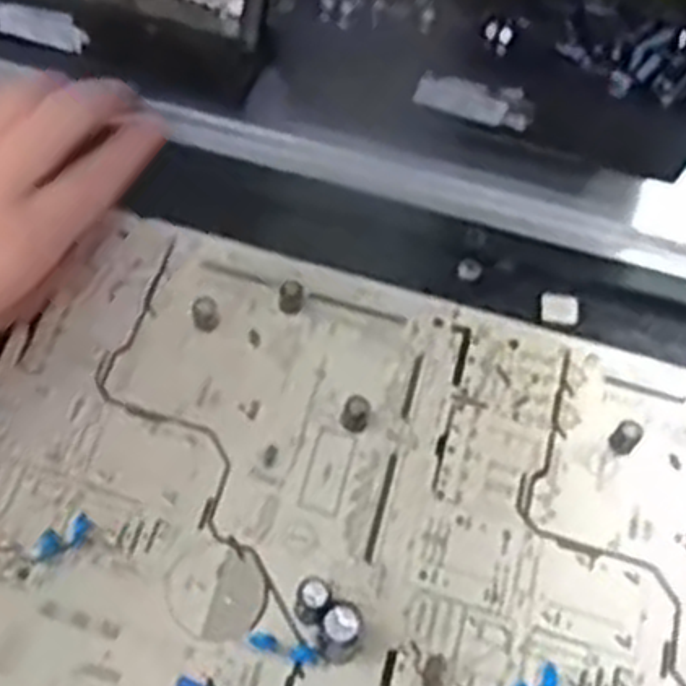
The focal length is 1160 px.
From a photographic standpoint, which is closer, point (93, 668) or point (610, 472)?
point (93, 668)

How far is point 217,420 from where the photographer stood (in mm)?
390

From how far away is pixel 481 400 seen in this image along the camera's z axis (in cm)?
40.3

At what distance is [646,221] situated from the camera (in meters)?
0.442

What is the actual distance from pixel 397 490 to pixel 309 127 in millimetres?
147

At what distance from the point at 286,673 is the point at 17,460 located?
10.8 centimetres

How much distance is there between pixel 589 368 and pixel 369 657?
4.98 inches

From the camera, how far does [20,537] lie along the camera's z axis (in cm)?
36.4

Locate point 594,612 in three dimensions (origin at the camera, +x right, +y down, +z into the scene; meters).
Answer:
(0.075, 0.081, 0.374)

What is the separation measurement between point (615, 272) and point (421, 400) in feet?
0.284

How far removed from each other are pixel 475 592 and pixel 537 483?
43 mm

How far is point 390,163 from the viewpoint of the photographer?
0.443 meters

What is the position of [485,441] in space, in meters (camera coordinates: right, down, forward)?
(0.046, 0.032, 0.397)

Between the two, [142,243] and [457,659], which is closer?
[457,659]

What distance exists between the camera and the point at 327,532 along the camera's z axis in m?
0.376

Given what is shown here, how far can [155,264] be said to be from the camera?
417mm

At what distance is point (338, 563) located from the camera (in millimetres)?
372

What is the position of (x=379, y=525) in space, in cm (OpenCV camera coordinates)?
(1.1, 5.7, 37.9)

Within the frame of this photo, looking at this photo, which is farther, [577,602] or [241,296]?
[241,296]

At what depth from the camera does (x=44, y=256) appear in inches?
13.63

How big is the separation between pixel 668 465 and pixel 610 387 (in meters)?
0.032
